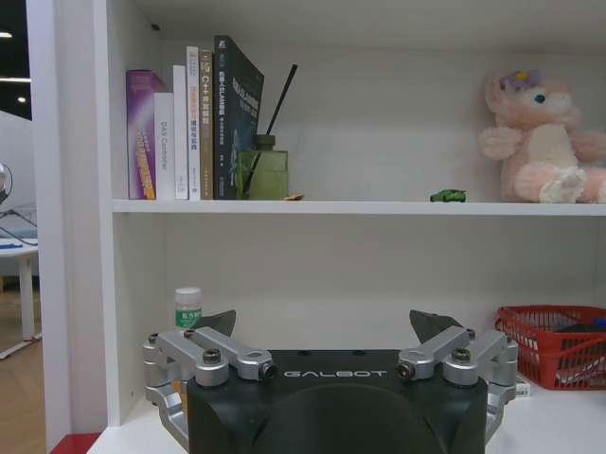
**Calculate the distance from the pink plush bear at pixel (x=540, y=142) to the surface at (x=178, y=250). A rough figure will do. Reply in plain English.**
About 74 cm, straight-line.

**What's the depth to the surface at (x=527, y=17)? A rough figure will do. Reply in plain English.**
It's about 64 cm away.

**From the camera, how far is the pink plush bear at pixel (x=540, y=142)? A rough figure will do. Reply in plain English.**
Roughly 69 cm.

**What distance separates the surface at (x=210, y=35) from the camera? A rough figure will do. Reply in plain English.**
Approximately 72 cm.

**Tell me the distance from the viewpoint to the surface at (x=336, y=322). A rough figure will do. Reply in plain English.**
Depth: 81 cm.

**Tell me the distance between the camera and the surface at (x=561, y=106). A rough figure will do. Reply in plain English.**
Somewhere near 69 cm.

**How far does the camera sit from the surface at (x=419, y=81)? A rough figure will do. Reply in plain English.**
I'd say 78 cm.

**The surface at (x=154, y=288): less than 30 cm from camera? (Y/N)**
N.

